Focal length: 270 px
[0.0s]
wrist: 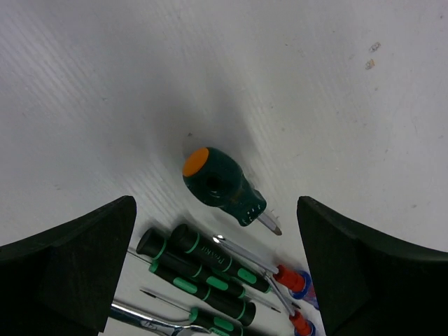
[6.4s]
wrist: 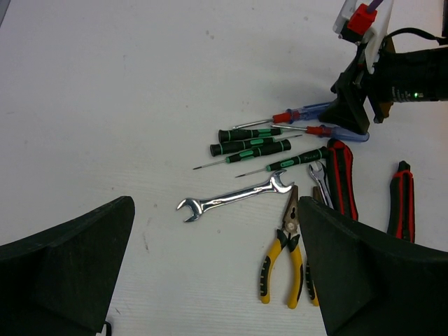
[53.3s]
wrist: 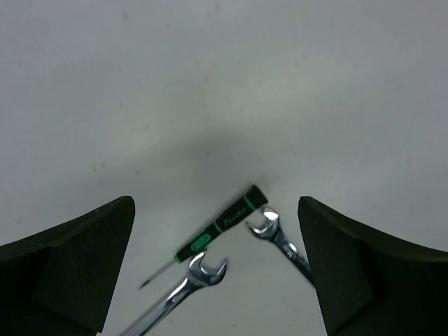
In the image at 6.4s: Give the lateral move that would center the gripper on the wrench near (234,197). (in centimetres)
Probably 1.9 centimeters to the right.

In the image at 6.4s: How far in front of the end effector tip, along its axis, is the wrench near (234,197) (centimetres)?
The wrench near (234,197) is 13.2 centimeters ahead.

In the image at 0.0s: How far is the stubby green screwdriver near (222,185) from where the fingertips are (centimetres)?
Estimated at 1.7 centimeters.

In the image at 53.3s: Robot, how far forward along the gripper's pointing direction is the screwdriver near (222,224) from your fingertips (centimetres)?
Roughly 3.0 centimeters ahead of the tips.

